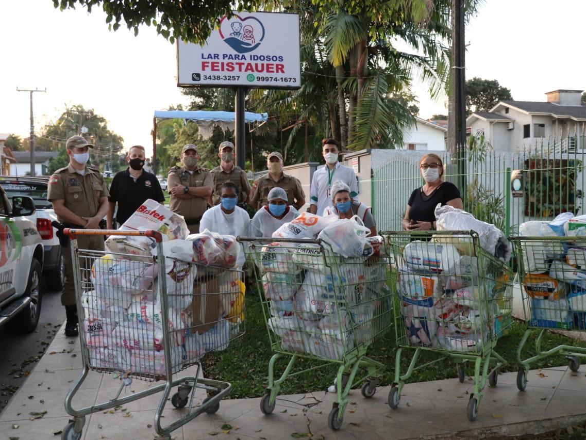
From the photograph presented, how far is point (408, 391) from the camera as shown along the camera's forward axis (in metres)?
4.50

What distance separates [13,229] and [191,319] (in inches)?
127

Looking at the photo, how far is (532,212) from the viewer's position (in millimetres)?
8300

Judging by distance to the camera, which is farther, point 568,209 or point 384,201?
point 384,201

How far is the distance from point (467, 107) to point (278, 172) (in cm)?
6072

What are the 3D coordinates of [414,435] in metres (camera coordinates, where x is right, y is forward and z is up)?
(0.78, 3.71, -1.39)

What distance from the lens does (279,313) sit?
3.90m

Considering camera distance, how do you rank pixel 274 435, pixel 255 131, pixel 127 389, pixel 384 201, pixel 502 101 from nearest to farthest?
pixel 274 435 → pixel 127 389 → pixel 384 201 → pixel 255 131 → pixel 502 101

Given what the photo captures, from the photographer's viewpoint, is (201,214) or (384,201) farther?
(384,201)

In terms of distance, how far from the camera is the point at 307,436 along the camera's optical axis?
3744 mm

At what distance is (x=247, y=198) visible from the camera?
330 inches

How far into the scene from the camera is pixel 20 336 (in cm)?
674

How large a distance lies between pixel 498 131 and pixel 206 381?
43.4 m

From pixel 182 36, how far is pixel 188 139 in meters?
30.2

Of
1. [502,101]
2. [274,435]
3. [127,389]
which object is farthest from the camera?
[502,101]

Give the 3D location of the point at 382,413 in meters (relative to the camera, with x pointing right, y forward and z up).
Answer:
(0.63, 4.08, -1.38)

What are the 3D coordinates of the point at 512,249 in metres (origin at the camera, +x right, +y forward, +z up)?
(1.67, 4.35, -0.22)

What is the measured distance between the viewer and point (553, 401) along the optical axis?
4231mm

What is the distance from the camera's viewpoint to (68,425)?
3.55 meters

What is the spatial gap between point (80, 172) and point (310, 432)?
4.05 metres

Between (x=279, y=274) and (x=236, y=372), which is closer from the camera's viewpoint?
(x=279, y=274)

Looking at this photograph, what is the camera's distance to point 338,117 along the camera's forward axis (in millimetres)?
24427

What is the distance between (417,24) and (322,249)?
42.5ft
